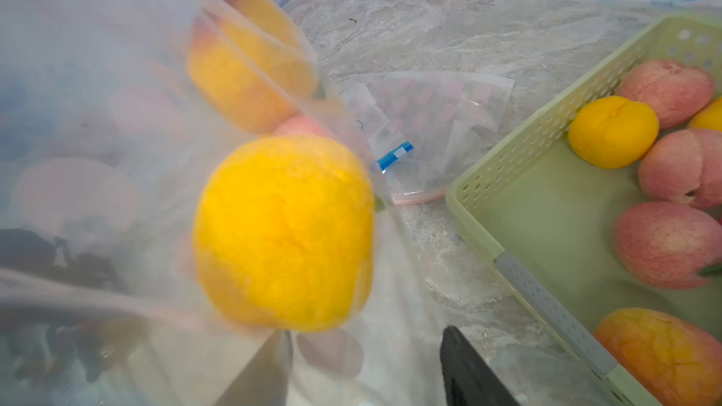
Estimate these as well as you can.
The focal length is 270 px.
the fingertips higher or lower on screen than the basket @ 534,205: Lower
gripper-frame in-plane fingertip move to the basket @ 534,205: Right: 178 millimetres, then down: 59 millimetres
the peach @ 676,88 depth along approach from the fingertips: 210 millimetres
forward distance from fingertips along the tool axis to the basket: 193 millimetres
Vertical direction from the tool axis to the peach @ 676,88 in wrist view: Up
